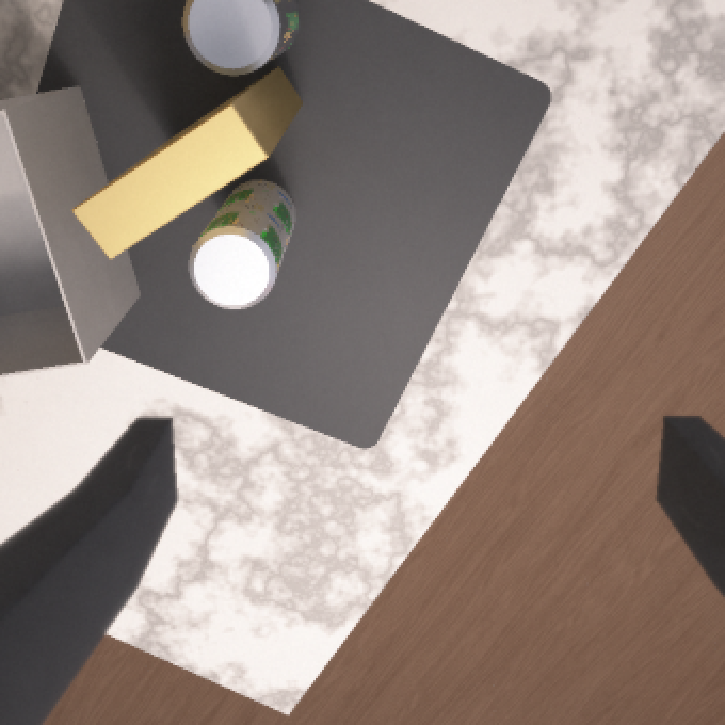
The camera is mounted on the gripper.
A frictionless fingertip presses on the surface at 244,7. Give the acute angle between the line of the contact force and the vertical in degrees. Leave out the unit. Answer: 0
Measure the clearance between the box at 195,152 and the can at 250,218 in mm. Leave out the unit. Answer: 24
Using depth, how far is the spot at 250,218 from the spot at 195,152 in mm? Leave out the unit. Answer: 112
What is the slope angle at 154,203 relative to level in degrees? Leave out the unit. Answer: 0
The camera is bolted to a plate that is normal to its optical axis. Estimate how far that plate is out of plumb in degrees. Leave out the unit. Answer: 65
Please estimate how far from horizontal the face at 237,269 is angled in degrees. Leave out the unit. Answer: 0
